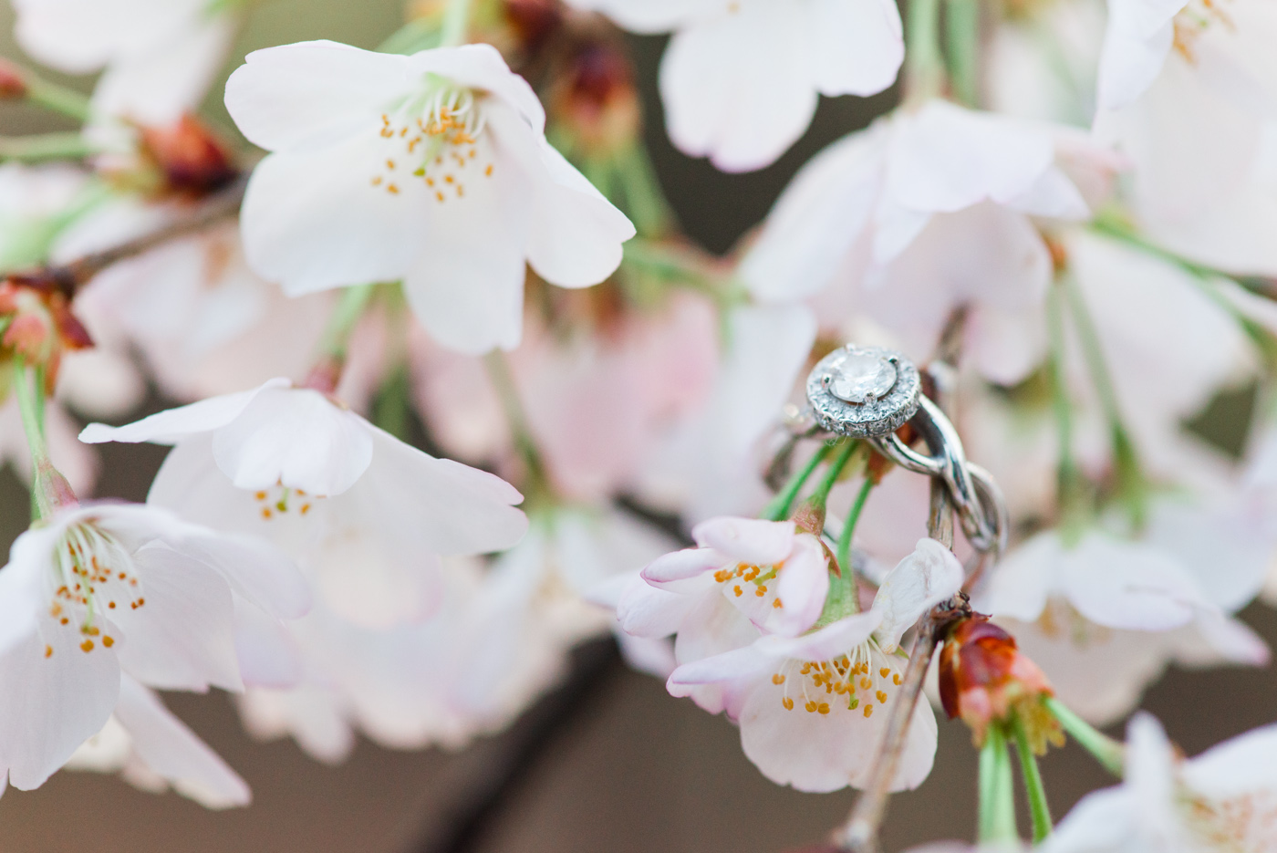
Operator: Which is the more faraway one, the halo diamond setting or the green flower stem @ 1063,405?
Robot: green flower stem
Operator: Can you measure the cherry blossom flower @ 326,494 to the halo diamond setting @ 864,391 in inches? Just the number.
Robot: 1.5
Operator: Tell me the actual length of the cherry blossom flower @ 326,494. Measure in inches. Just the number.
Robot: 1.3
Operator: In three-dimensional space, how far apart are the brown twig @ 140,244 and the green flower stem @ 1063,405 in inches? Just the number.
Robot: 3.2
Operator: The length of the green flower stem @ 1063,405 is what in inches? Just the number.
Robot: 0.8
